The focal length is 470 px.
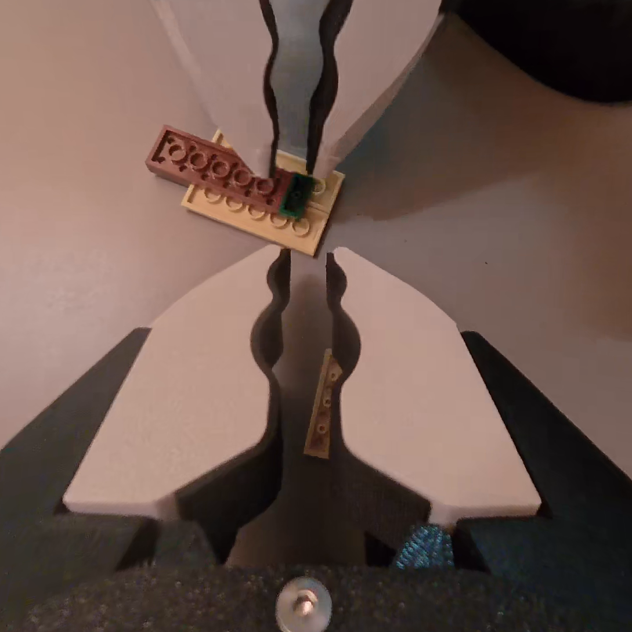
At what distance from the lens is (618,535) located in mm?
63

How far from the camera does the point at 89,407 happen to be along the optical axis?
0.077 m

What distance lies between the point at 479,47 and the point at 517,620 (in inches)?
7.60

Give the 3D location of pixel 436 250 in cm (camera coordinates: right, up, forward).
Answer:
(4.1, 2.3, 16.2)

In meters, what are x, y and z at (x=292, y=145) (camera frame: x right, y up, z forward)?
(-0.009, 0.063, 0.167)

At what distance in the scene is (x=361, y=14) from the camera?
102 mm

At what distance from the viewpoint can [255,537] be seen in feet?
0.466

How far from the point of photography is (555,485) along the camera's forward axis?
68 mm

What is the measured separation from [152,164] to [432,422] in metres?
0.128

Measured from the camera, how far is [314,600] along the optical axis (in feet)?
0.175

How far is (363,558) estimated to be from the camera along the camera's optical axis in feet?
0.468

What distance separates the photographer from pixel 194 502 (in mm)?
66

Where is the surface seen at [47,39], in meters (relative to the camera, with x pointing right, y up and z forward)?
(-0.103, 0.106, 0.171)

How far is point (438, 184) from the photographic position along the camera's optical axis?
0.546ft
